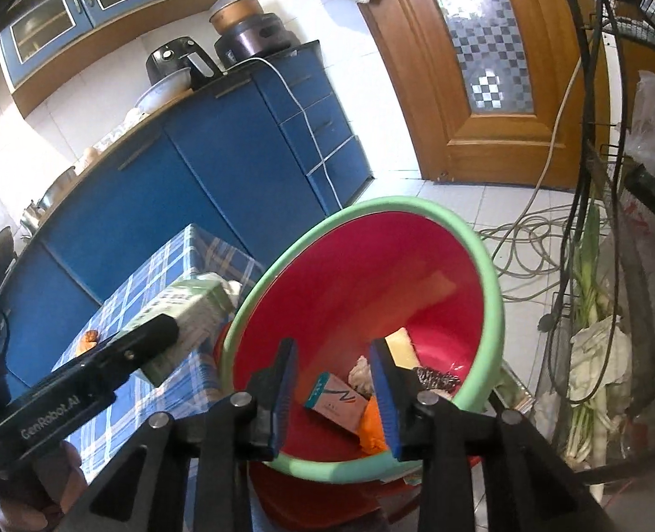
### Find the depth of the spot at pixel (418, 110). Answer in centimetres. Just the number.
93.7

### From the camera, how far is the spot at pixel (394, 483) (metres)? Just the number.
0.290

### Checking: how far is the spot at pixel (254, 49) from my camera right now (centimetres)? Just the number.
83.0

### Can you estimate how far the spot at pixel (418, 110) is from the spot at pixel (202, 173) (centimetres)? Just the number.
82.5

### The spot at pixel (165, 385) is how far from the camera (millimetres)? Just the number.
197

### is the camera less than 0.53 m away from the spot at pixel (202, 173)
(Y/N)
N

